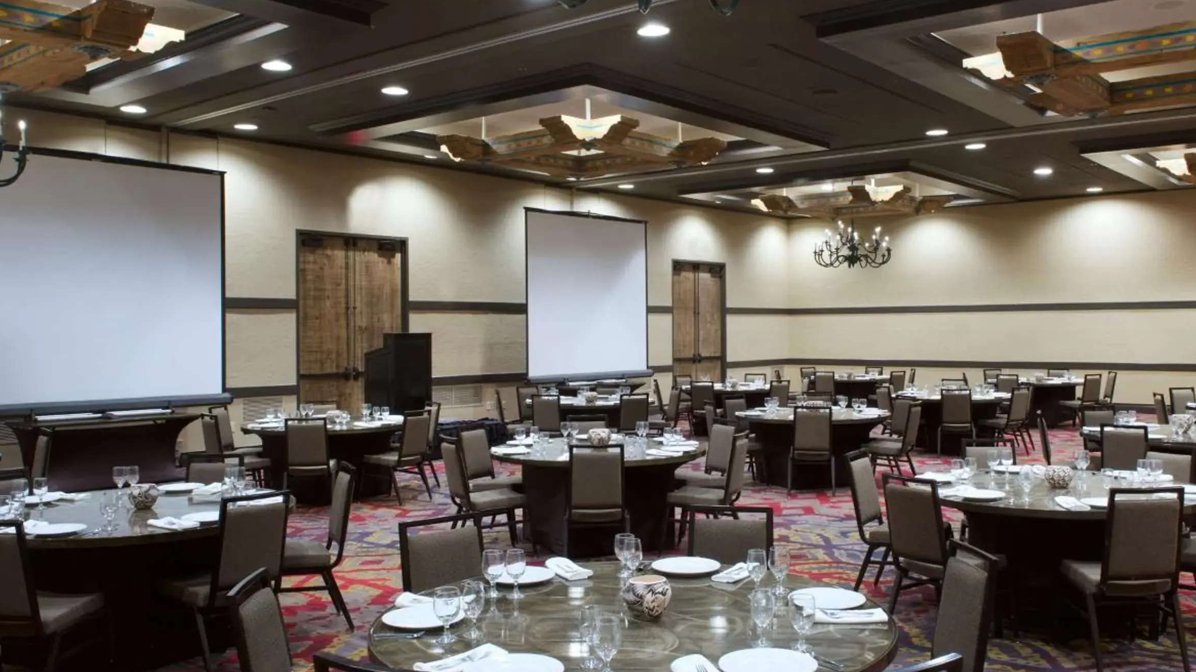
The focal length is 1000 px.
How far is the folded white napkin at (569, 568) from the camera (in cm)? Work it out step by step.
Edges: (547, 559), (586, 579)
Physical size ≈ 16.3 cm
Size in the image = √((586 − 547)² + (579 − 559)²) = 44 px
Distance = focal length × physical size ÷ size in the image = 1000 × 16.3 ÷ 44 = 370.5 cm
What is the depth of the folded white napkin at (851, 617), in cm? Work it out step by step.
Edges: (814, 617), (887, 615)
Physical size ≈ 23.0 cm
Size in the image = √((887 − 814)² + (617 − 615)²) = 73 px
Distance = focal length × physical size ÷ size in the image = 1000 × 23.0 ÷ 73 = 315.1 cm
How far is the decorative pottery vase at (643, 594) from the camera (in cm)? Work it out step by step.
Edges: (620, 593), (672, 593)
Physical size ≈ 15.9 cm
Size in the image = 672 − 620 = 52 px
Distance = focal length × physical size ÷ size in the image = 1000 × 15.9 ÷ 52 = 305.8 cm
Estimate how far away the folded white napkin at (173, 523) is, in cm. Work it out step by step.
Edges: (147, 522), (199, 525)
Physical size ≈ 24.0 cm
Size in the image = √((199 − 147)² + (525 − 522)²) = 52 px
Distance = focal length × physical size ÷ size in the image = 1000 × 24.0 ÷ 52 = 461.5 cm
